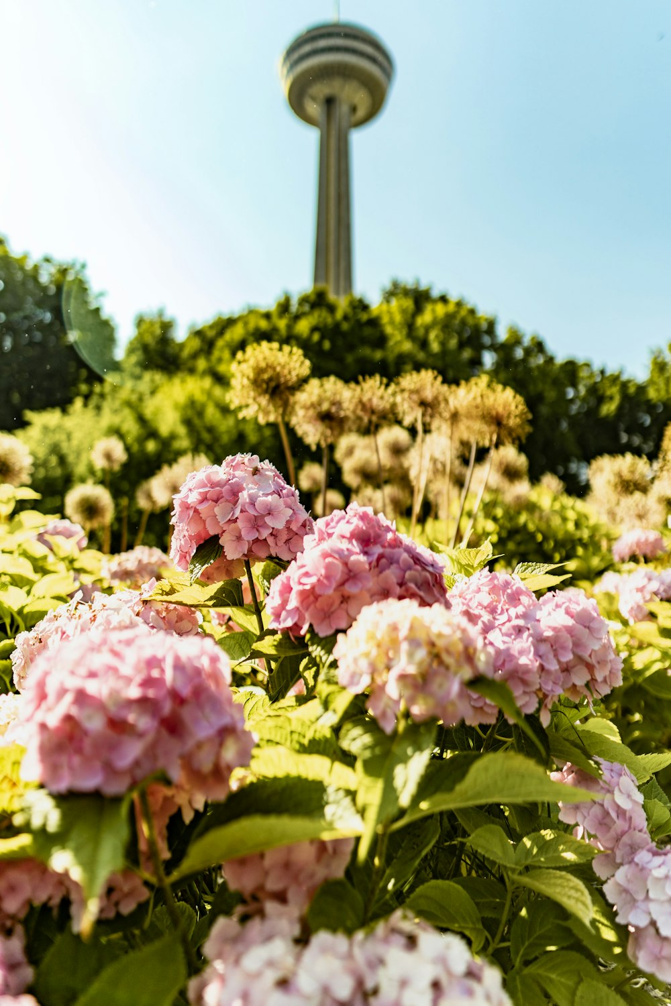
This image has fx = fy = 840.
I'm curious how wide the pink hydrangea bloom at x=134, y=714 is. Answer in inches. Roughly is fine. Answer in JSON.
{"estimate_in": 6}
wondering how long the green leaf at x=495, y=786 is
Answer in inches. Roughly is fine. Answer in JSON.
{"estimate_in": 6}
